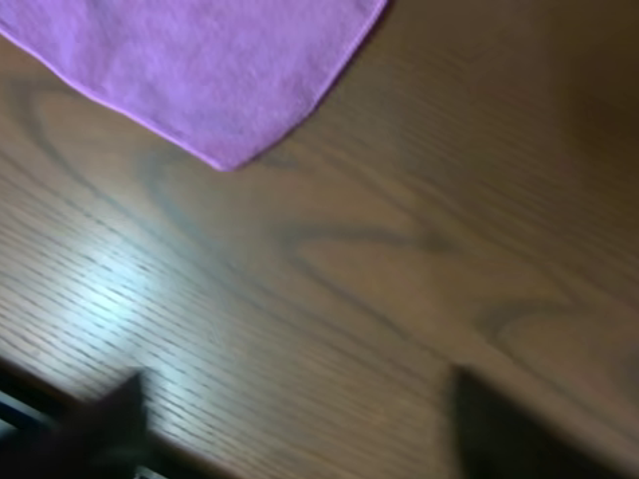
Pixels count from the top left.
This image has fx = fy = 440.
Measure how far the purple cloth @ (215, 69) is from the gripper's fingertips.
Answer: It's 0.226 m.
